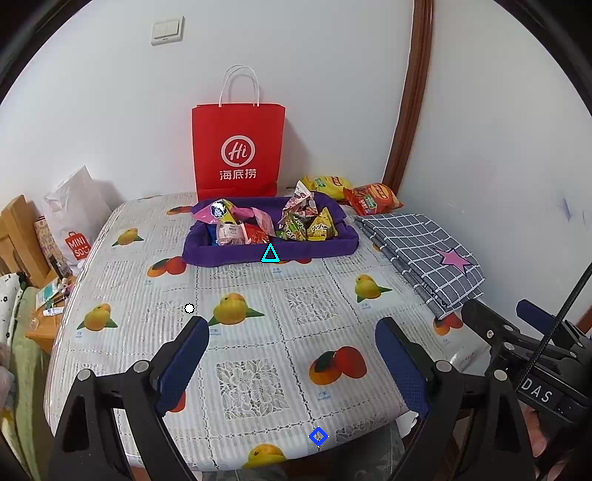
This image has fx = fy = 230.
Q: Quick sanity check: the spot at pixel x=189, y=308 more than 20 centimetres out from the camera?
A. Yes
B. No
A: A. Yes
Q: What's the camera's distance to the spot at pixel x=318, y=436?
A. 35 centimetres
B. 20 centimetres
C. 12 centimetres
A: B. 20 centimetres
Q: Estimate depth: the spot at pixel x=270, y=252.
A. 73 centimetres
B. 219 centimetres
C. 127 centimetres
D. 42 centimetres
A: D. 42 centimetres
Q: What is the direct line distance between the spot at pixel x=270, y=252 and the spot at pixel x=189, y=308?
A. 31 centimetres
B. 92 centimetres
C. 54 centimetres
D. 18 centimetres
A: D. 18 centimetres
